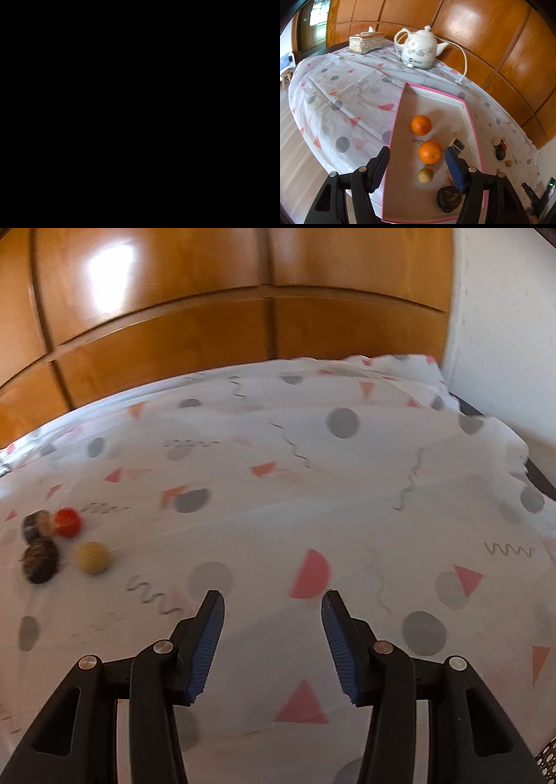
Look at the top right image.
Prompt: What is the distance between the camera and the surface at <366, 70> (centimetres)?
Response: Approximately 31.5 cm

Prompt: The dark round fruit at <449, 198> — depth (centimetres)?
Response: Approximately 11.7 cm

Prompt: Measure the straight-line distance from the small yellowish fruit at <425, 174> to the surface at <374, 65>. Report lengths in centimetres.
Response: Approximately 40.3 cm

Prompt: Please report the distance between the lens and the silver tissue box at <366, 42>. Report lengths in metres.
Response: Approximately 0.390 m

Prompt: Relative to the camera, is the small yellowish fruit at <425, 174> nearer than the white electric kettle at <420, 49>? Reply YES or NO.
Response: YES

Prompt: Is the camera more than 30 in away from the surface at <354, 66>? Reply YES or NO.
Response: NO

